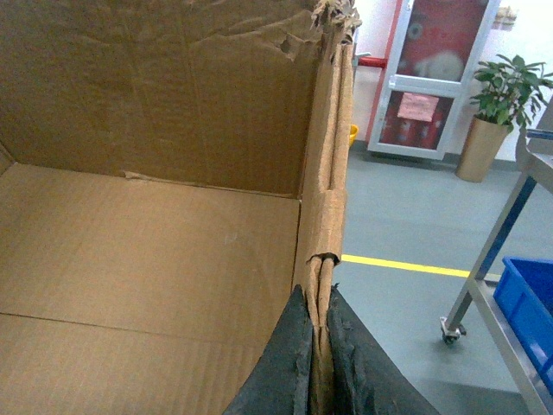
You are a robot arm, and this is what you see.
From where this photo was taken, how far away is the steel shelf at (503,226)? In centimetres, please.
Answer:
105.9 centimetres
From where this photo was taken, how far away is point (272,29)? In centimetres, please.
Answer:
21.1 centimetres
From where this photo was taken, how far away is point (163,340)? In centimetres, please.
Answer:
25.4 centimetres
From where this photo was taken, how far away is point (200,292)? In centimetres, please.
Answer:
27.8 centimetres
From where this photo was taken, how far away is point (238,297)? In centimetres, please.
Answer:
27.5 centimetres
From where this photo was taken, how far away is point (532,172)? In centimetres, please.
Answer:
94.8 centimetres
